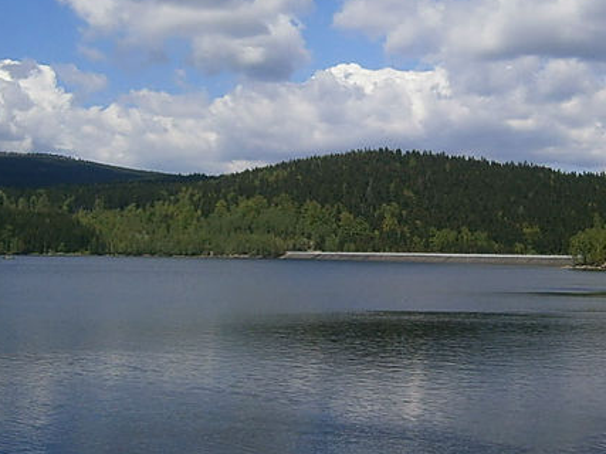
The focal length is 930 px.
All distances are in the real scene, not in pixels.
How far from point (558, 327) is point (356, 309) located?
19.6m

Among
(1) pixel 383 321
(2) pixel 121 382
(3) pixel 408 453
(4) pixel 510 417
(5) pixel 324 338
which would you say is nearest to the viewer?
(3) pixel 408 453

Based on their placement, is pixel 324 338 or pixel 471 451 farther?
pixel 324 338

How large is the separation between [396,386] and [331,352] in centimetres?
1090

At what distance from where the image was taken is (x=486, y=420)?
2809 cm

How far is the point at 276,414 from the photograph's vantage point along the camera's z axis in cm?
2906

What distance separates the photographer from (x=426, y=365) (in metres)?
40.9

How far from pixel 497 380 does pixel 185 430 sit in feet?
47.4

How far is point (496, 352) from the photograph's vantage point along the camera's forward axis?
149 feet

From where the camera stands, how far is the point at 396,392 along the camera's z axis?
3346cm

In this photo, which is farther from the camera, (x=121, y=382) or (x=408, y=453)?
(x=121, y=382)

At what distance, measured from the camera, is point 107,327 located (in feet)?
189

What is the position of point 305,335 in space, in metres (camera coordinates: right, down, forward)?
(0.22, 6.23, 53.59)

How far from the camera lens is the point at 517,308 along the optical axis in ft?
255

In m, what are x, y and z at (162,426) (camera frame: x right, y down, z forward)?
(-3.99, 5.73, 27.28)

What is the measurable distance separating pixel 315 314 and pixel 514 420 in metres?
42.4

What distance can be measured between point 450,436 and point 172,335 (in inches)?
1149

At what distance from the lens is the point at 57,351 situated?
4508 cm

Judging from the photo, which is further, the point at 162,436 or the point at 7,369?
the point at 7,369

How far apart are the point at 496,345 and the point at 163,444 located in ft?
90.6

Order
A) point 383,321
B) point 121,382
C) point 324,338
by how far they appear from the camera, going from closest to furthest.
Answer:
1. point 121,382
2. point 324,338
3. point 383,321

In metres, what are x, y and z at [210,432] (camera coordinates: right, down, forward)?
(-2.54, 5.74, 26.47)

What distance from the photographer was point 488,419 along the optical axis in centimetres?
2833
